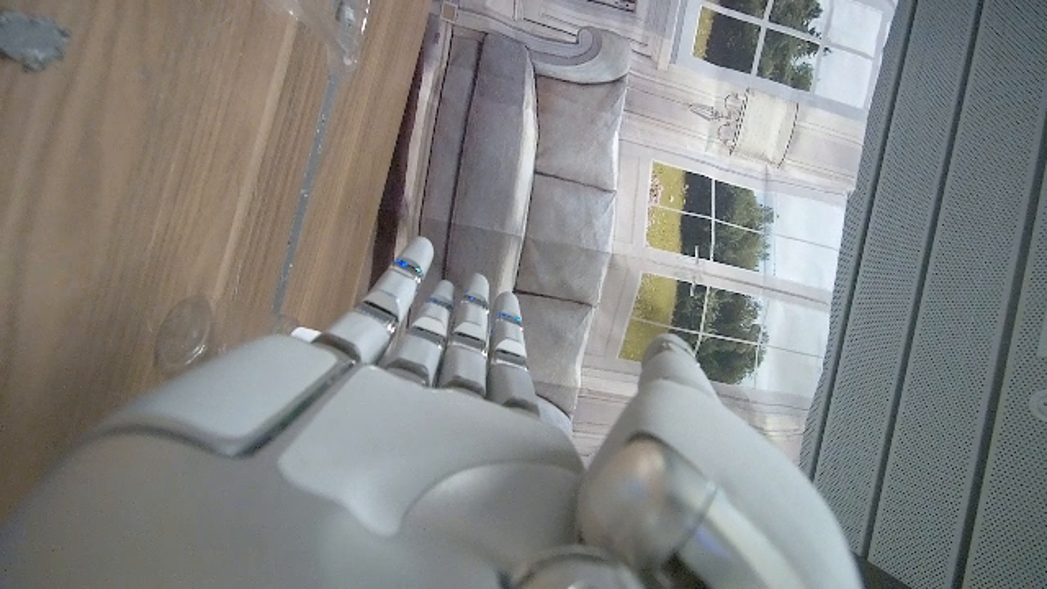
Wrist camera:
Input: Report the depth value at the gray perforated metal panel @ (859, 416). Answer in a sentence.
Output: It's roughly 1316 mm from the lens.
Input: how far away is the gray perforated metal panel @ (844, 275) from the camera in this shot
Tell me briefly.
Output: Roughly 1457 mm from the viewpoint.
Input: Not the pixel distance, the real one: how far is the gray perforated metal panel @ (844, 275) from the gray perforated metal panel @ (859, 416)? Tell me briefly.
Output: Roughly 507 mm in a straight line.
